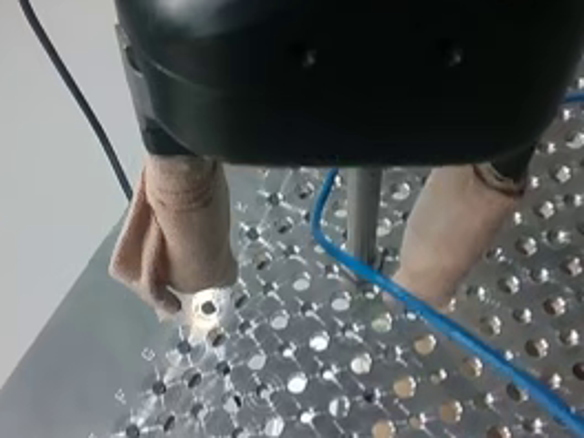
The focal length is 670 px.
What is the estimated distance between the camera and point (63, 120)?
1172 mm

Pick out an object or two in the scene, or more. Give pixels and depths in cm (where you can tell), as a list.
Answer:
- thin metal post [361, 213]: 24.3 cm
- cable [470, 346]

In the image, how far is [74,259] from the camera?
107.5cm

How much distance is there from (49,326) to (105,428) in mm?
54

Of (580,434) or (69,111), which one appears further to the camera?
(69,111)

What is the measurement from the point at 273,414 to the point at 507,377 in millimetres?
97

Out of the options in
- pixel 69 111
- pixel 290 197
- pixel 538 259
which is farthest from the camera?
pixel 69 111

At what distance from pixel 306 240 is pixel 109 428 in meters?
0.118

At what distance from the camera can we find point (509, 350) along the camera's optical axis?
0.922 ft

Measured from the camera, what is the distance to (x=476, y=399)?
274 mm

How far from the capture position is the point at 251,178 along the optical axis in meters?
0.323

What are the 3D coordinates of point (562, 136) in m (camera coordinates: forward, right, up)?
(0.319, 0.127, 0.039)

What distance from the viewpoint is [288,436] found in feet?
0.900

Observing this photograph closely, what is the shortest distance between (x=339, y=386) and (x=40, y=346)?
13.3 cm

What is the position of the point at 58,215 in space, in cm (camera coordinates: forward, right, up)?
(110.5, -38.5, 0.5)

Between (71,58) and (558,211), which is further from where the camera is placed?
(71,58)

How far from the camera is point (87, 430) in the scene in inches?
11.08

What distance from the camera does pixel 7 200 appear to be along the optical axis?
1122 mm
